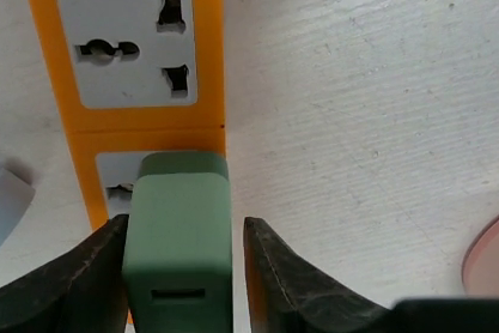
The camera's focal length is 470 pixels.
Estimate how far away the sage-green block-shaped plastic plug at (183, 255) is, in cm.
12.3
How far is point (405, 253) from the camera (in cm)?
22.0
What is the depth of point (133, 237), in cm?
12.6
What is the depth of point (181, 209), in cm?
12.9
